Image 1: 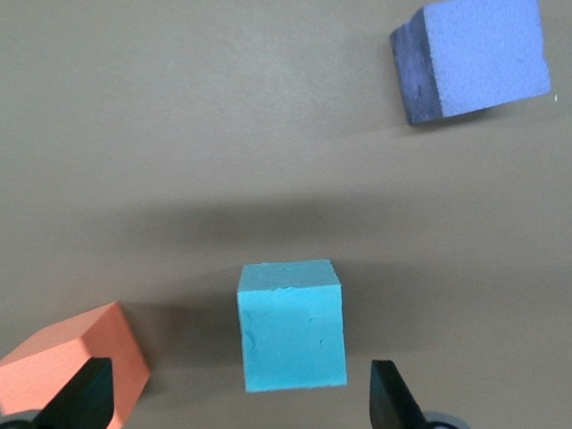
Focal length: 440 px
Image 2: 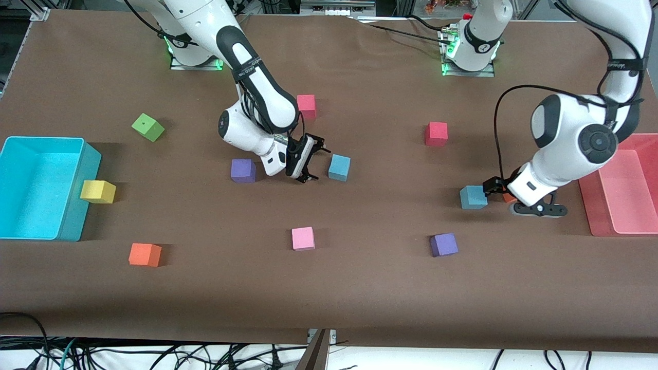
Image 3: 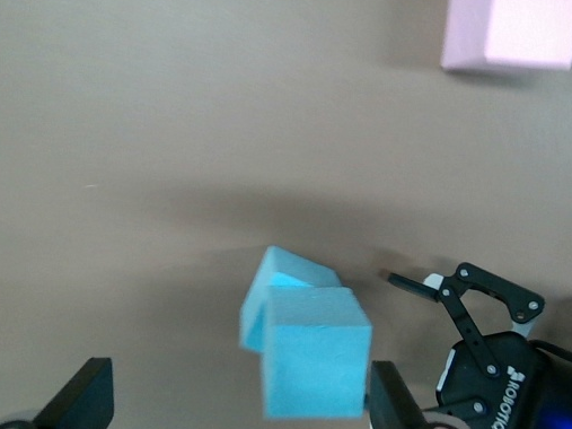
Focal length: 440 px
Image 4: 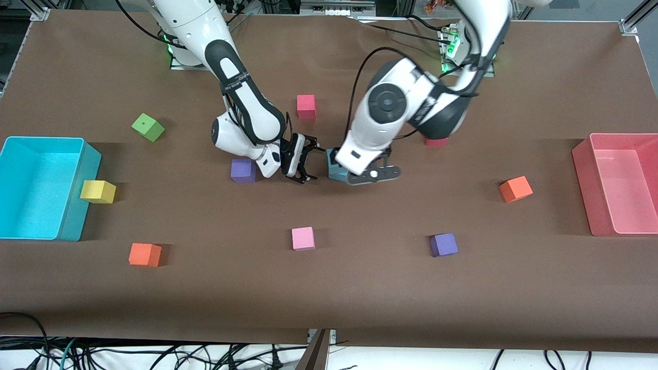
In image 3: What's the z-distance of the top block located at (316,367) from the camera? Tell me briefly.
Its depth is about 9.7in.
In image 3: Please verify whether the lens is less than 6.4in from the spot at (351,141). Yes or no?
No.
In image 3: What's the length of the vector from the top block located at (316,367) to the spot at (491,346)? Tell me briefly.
Roughly 4.6in.
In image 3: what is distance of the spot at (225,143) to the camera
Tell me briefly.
I'd estimate 13.2in.
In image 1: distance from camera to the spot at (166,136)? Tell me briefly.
It's 11.1in away.
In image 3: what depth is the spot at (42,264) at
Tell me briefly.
The camera is 13.5in from the spot at (42,264).
